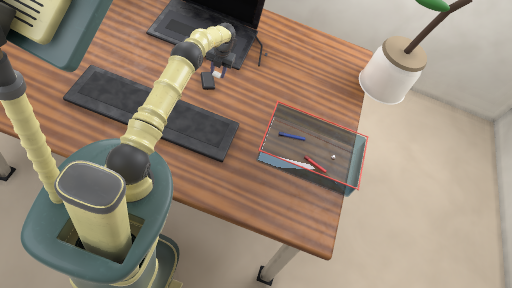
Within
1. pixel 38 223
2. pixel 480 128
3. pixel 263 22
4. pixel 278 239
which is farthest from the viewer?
pixel 480 128

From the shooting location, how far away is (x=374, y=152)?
281.0 centimetres

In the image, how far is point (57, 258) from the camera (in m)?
1.014

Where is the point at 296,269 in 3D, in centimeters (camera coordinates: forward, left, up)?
(221.8, -23.1, -71.6)

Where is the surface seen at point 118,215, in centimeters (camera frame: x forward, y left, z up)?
(92.5, 32.7, -17.0)

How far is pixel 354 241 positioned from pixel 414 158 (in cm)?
88.2

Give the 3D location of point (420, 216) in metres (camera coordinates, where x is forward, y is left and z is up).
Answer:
(2.596, -1.098, -0.484)

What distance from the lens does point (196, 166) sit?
1597 millimetres

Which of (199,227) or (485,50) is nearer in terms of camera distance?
(199,227)

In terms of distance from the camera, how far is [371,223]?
2.486 m

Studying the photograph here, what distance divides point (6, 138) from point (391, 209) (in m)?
2.419

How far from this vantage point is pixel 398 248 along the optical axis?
2.431 m

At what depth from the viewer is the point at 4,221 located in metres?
2.023

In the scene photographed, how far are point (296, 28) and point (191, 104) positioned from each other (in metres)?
0.853

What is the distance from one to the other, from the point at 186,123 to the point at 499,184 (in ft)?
8.062

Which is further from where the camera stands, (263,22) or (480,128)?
(480,128)

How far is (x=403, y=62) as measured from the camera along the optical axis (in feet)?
6.092

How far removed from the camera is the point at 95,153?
3.918ft

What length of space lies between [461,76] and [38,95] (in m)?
2.882

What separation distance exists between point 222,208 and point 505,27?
2364 mm

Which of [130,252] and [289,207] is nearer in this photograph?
[130,252]

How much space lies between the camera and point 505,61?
9.227ft

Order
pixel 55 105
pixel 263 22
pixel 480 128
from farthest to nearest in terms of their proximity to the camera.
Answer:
pixel 480 128, pixel 263 22, pixel 55 105
